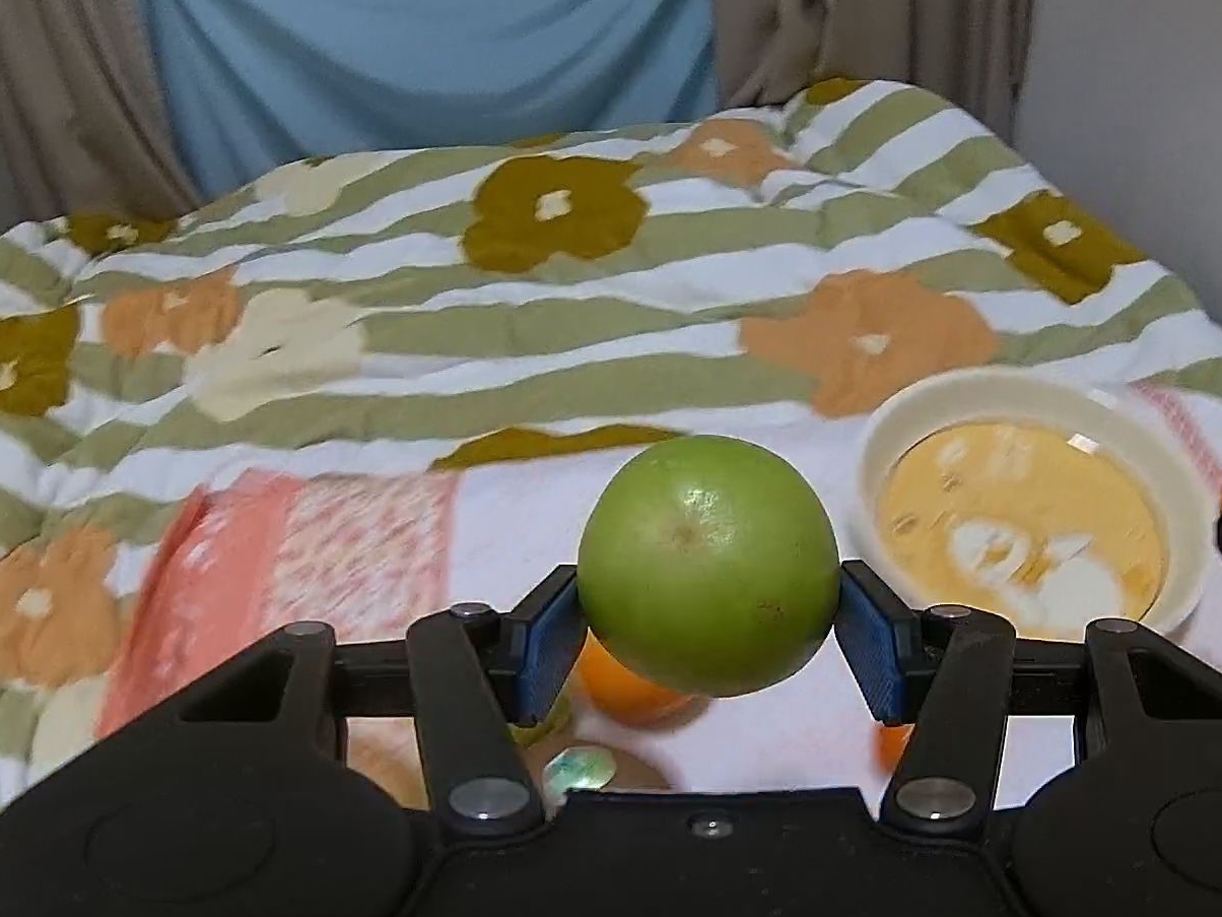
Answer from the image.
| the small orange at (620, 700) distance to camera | 11.3 inches |
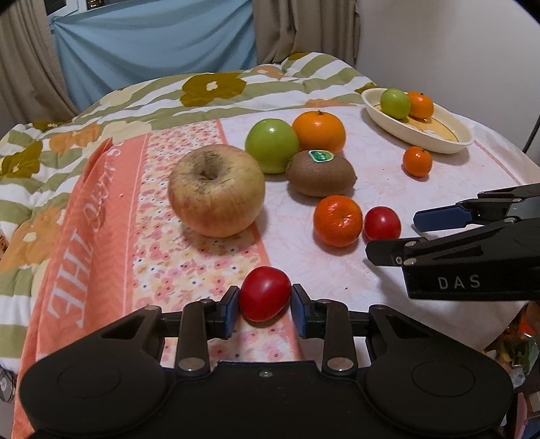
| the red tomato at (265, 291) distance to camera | 5.4 inches |
